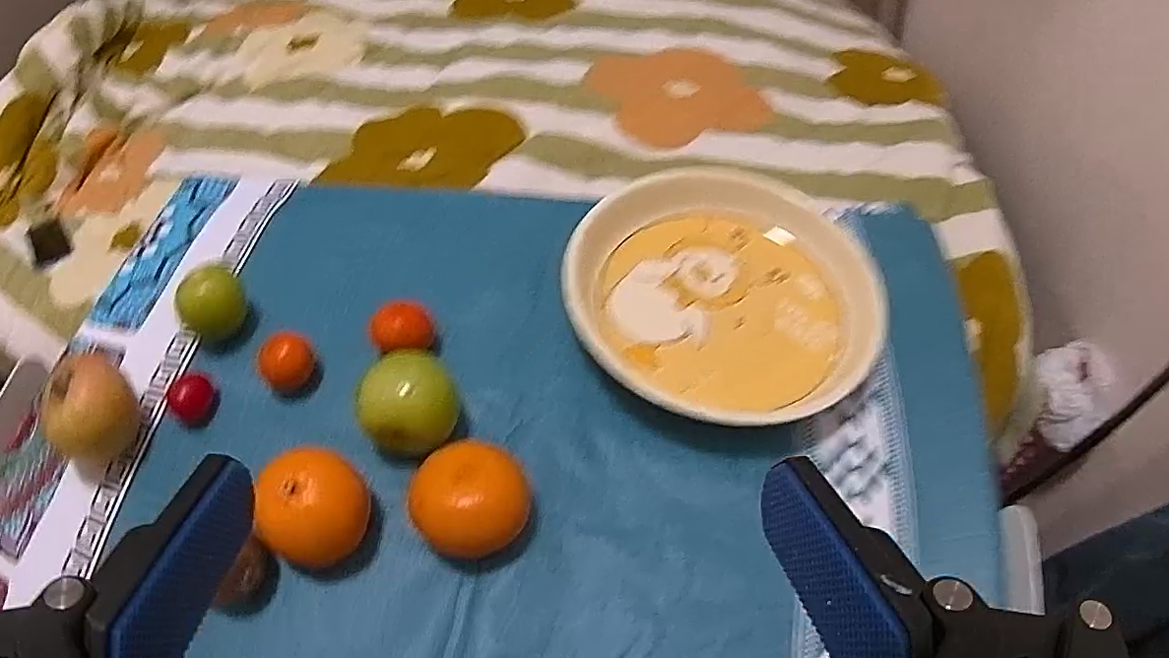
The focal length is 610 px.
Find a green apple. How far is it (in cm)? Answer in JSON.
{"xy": [406, 400], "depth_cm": 29.4}
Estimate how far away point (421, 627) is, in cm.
25.8
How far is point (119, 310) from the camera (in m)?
0.414
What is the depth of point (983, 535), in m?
0.236
